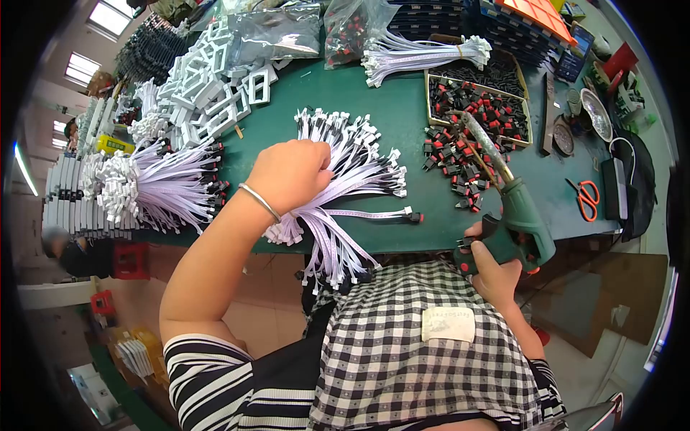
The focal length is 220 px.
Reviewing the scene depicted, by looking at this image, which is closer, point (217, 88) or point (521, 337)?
point (521, 337)

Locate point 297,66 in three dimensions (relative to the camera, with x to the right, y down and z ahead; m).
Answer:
(-0.098, -0.295, 0.353)

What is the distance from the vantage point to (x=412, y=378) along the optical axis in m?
0.141

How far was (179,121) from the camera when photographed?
0.342 m

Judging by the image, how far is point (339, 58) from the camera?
0.317m

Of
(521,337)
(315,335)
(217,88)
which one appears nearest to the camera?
(315,335)

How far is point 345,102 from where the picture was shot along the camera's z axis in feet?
1.096

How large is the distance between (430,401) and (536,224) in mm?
188

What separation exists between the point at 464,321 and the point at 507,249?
8.8 cm

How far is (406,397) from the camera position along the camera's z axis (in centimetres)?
13.0

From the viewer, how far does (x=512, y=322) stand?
8.22 inches

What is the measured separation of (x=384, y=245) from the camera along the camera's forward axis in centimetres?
31.2

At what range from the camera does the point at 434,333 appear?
0.174 m

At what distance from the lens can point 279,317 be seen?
3.850ft

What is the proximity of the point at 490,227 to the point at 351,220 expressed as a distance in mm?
190

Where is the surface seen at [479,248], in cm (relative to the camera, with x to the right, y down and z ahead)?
(14.9, 3.6, 21.5)

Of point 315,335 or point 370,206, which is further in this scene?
point 370,206

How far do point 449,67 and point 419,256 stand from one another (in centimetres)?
34.1

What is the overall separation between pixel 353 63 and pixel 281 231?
316 mm

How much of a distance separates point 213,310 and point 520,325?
0.396 m

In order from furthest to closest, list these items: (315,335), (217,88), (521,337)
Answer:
(217,88) > (521,337) > (315,335)

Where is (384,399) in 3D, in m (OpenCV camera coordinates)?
(0.029, 0.145, 0.129)

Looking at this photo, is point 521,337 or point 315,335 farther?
point 521,337
